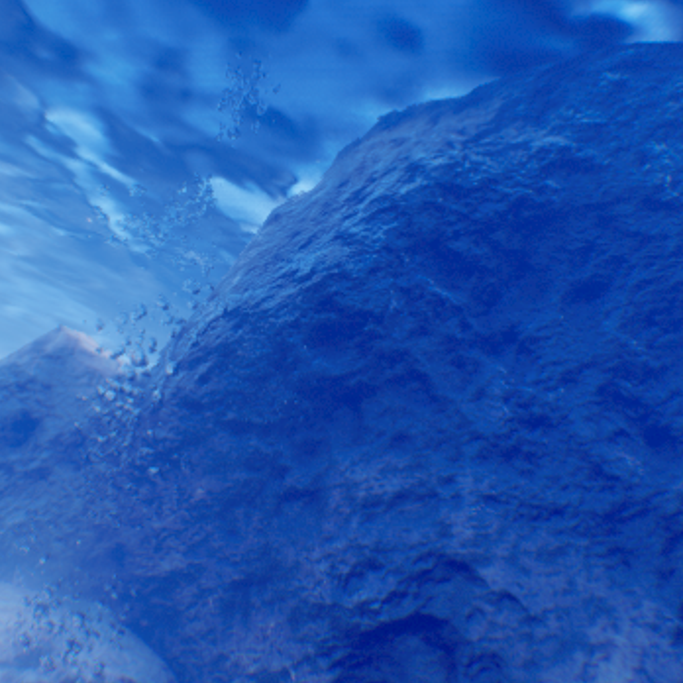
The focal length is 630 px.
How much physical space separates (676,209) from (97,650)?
345 inches

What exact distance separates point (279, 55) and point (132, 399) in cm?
581

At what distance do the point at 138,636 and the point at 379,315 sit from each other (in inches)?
196

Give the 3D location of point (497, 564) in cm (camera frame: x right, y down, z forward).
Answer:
(160, 229, 726)

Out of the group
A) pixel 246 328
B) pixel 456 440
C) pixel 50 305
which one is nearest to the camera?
pixel 456 440

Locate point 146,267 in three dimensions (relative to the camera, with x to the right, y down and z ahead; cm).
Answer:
(-547, -208, 1690)

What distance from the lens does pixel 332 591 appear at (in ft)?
23.8

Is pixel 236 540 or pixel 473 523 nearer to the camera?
pixel 473 523

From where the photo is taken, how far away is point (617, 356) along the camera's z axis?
26.7 ft

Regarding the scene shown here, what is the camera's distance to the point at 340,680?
6.90m

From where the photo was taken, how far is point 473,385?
320 inches

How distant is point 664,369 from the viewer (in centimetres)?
807

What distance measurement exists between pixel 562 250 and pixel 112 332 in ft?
57.1

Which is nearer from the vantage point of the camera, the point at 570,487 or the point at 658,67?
the point at 570,487

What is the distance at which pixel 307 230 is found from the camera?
9.09 m

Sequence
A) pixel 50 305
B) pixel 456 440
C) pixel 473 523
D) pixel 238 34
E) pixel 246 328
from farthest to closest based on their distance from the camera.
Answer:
pixel 50 305 → pixel 238 34 → pixel 246 328 → pixel 456 440 → pixel 473 523

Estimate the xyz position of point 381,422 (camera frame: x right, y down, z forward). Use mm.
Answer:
(462, 966, 8164)

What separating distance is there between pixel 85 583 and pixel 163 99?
7849 millimetres

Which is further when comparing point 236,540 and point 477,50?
point 477,50

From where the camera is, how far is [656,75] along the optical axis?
852 centimetres

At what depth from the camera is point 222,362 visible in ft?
27.6

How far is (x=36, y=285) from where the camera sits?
19096mm

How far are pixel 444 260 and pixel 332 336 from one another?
1.82m
